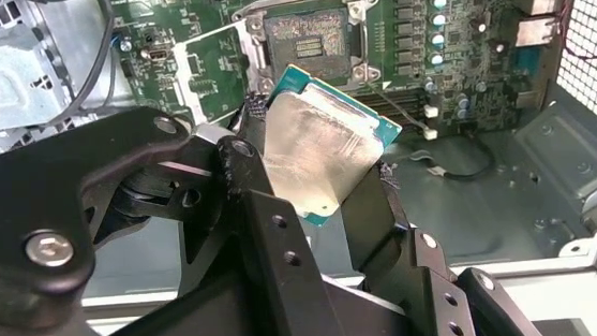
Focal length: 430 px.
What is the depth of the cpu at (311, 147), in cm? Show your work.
True size ≈ 4.0 cm
Edges: (264, 120), (361, 177)
Size in pixels = √((361 − 264)² + (177 − 120)²) = 113 px
Distance = focal length × true size ÷ size in pixels = 430 × 4.0 ÷ 113 = 15.2 cm
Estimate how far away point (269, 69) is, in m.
0.318
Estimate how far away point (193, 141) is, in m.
0.114
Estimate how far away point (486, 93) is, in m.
0.331
